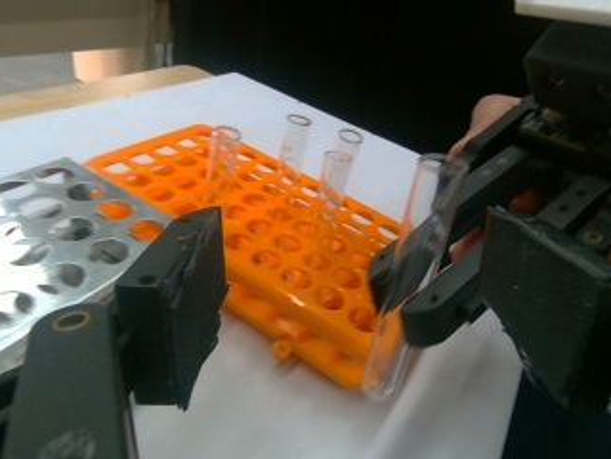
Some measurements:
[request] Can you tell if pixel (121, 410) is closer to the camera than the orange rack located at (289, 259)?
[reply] Yes.
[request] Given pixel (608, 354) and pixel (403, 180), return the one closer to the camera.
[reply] Pixel (608, 354).
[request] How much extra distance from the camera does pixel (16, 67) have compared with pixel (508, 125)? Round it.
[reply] 1.92 metres.
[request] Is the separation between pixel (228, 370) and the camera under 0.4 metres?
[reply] Yes.
